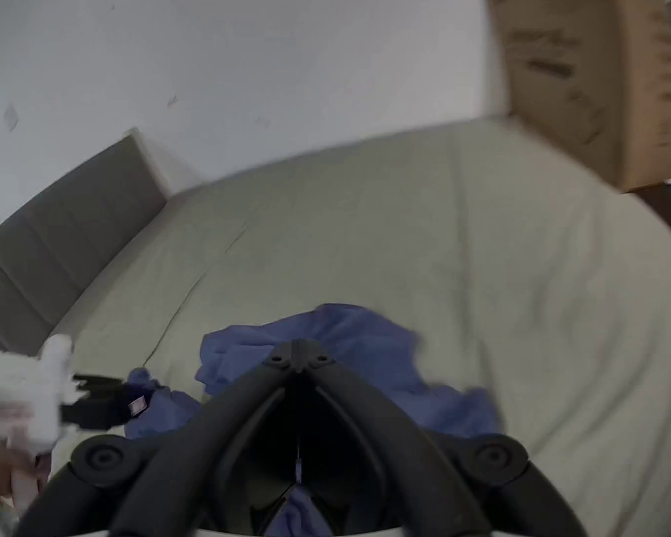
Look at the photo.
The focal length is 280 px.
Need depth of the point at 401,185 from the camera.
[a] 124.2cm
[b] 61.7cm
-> [b]
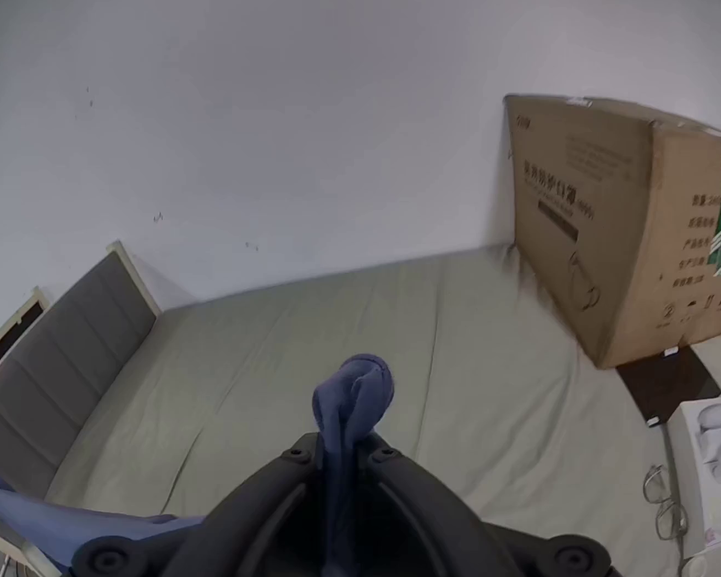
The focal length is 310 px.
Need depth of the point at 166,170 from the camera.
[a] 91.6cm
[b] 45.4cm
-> [a]
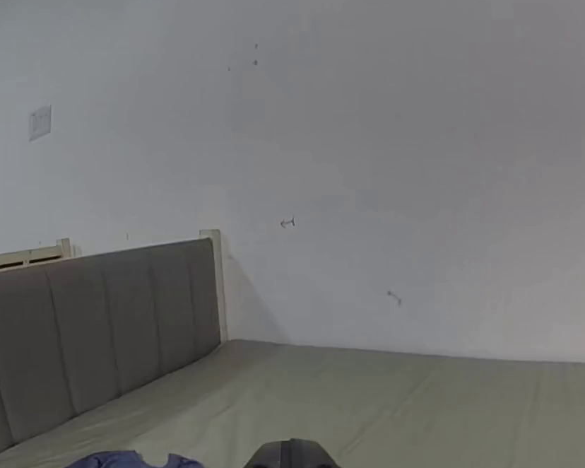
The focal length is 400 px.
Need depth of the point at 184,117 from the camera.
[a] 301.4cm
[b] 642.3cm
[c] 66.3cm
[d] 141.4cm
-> [d]
